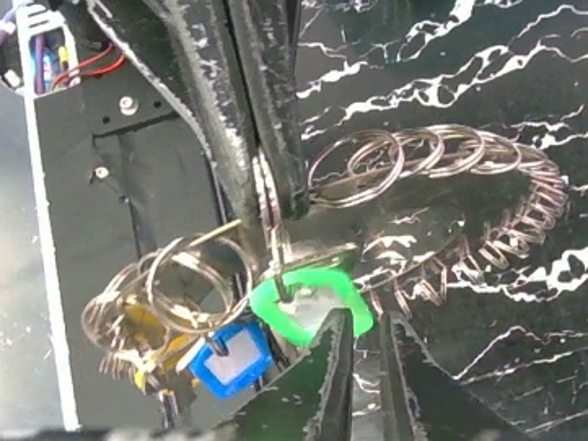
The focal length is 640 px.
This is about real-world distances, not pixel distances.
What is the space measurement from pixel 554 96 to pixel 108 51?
0.339m

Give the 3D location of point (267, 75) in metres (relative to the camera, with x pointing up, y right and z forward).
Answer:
(0.026, -0.004, 0.115)

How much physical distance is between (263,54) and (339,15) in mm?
408

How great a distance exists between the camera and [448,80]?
0.463 m

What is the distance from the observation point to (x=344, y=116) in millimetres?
470

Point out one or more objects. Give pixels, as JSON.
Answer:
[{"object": "blue key", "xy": [230, 363]}, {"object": "green key", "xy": [310, 301]}]

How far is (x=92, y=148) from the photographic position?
0.495 meters

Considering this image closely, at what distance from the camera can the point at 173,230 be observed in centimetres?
46.3

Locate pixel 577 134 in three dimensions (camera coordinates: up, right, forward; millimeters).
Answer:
(61, 199, 430)

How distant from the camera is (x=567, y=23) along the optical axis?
46.0 centimetres

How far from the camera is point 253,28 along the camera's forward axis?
11.4 cm

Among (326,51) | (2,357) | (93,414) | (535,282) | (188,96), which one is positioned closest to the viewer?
(188,96)

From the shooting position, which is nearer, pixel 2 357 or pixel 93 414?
pixel 93 414

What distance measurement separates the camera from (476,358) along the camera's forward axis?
1.298ft

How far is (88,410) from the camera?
0.431 metres

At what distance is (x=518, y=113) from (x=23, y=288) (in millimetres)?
373

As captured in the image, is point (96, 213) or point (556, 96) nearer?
point (556, 96)
